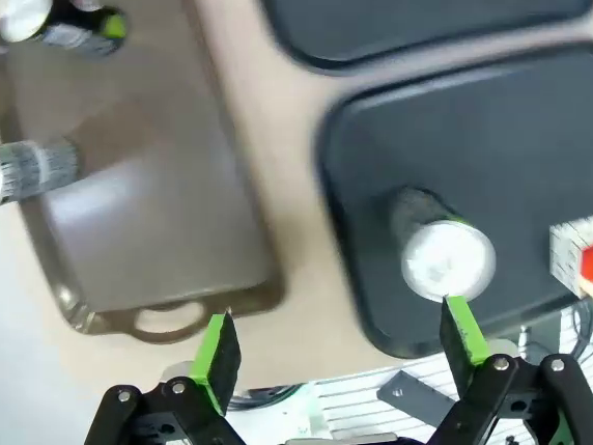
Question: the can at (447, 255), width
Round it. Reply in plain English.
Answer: A grasp on the can at (447, 255) requires a jaw opening of about 5 cm.

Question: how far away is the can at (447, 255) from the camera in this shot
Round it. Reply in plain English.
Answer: Along the camera's viewing axis, the can at (447, 255) is 22 cm out.

